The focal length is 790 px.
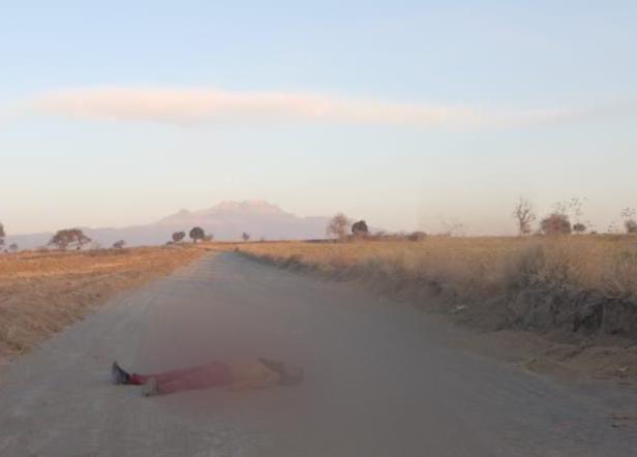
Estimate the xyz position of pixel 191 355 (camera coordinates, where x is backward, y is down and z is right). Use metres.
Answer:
(-13.34, 2.15, -2.15)

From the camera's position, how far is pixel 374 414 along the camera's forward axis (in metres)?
8.52

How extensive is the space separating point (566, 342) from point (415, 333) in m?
3.53

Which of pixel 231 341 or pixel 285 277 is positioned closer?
pixel 231 341

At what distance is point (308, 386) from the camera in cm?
1023

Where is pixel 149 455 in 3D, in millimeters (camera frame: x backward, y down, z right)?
(-7039, 2030, -1512)

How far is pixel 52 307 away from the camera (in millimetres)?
21688

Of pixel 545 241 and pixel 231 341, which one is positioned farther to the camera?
pixel 545 241

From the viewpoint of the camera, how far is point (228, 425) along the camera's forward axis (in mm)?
8195

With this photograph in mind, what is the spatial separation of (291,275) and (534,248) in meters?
26.9

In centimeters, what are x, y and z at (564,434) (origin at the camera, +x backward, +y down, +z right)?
(-781, 205, 244)

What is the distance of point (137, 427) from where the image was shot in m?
8.16

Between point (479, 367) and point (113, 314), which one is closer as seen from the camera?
point (479, 367)

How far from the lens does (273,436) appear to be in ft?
25.2

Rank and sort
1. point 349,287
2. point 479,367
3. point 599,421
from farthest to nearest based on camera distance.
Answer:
point 349,287, point 479,367, point 599,421

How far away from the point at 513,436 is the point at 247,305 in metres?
16.5

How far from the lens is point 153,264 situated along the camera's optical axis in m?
66.6

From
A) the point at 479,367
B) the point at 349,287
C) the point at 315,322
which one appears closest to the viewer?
the point at 479,367

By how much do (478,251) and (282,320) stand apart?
40.8 feet

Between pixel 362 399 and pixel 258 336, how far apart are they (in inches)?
256

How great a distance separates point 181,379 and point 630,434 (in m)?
5.46

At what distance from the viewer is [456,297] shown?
21.0 m

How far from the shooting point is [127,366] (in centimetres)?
1234
